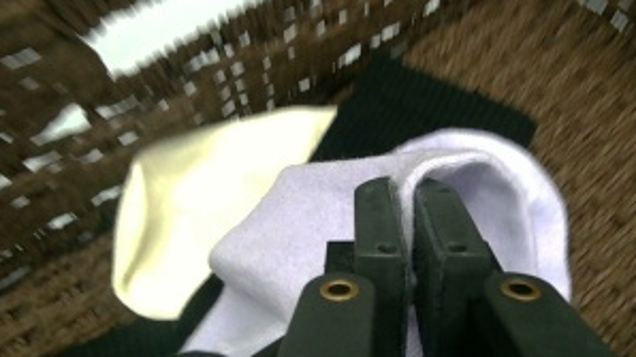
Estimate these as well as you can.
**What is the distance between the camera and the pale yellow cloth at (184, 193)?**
The pale yellow cloth at (184, 193) is at a depth of 18.0 centimetres.

